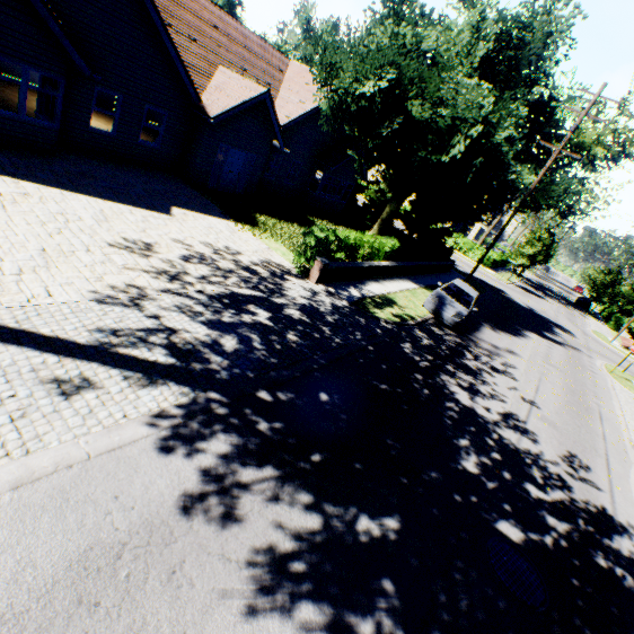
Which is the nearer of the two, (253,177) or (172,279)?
(172,279)

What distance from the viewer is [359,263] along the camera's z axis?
52.3 ft

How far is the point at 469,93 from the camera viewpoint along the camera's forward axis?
15.1 metres

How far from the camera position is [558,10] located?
16278 mm

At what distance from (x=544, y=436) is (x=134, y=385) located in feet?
39.4

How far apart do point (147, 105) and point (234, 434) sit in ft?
50.4

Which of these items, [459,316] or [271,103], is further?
[271,103]

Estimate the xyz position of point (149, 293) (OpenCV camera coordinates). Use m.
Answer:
(-3.96, -0.55, 8.54)

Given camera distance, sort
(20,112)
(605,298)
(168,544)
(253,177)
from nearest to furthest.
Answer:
(168,544)
(20,112)
(253,177)
(605,298)

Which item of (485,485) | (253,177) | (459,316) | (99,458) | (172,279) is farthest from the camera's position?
(253,177)

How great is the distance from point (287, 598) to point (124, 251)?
8790mm

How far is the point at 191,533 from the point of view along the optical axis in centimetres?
459

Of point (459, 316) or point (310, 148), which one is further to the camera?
point (310, 148)

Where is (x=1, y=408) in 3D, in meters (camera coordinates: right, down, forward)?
(-4.19, 1.22, 4.82)

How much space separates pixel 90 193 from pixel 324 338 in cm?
896

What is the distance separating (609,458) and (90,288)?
1646 centimetres

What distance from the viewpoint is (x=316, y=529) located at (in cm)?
537

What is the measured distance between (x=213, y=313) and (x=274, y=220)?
11.0 metres

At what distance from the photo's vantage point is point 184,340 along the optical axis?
757 cm

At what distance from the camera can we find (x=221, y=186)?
1919cm

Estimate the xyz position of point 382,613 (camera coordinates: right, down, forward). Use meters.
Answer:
(0.87, 3.93, 4.80)

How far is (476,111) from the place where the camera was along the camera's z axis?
14131 millimetres

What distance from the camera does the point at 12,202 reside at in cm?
924
